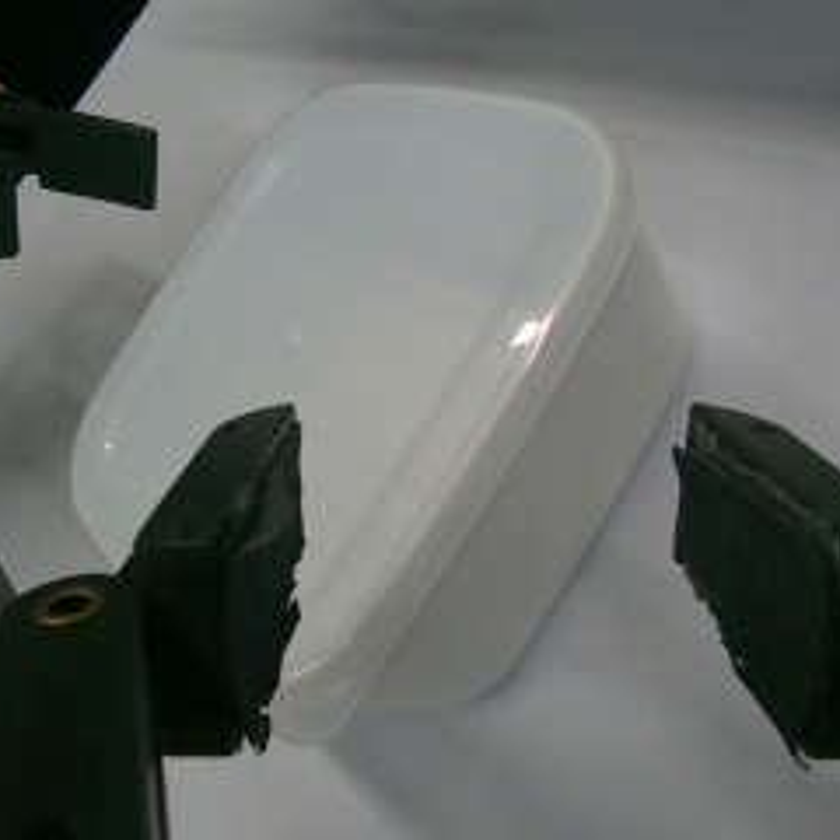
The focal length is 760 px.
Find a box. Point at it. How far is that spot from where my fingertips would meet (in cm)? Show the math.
Where the fingertips would meet: at (485, 463), depth ≈ 11.2 cm
Box: at (386, 369), depth ≈ 13.8 cm
Forward = object depth − fingertip depth = 13.8 − 11.2 = 2.6 cm
Right of the fingertips ≈ -1.6 cm
Down from the fingertips ≈ -1.6 cm
Total distance = √(forward² + right² + down²) = √(2.6² + (-1.6)² + (-1.6)²) = 3.4 cm
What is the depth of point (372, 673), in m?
0.124
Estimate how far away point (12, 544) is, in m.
0.303
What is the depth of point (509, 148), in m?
0.140
